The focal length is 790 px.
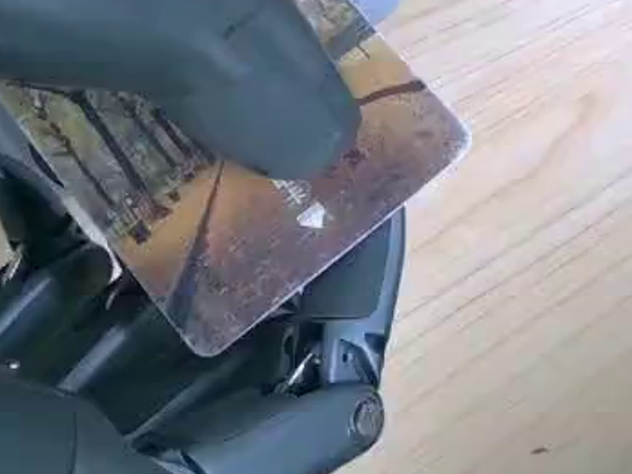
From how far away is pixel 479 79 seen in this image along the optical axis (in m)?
0.260

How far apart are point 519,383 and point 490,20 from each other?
0.426 ft

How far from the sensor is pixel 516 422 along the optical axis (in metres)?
0.291

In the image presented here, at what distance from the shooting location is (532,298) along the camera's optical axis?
0.935ft

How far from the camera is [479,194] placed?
0.874 feet

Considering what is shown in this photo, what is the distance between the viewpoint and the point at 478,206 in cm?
26.7

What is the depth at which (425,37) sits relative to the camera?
0.248 meters

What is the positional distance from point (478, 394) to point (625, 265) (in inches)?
3.24

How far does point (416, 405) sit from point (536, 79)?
0.119m

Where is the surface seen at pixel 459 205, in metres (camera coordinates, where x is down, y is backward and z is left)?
(-0.011, -0.263, -0.048)

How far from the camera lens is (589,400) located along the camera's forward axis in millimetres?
308

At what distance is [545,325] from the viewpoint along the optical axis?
291 millimetres

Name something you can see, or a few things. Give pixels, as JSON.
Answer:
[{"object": "card", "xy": [255, 247]}]

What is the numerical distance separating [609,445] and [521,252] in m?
0.100

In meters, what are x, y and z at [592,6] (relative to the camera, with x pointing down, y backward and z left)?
(-0.082, -0.278, -0.098)
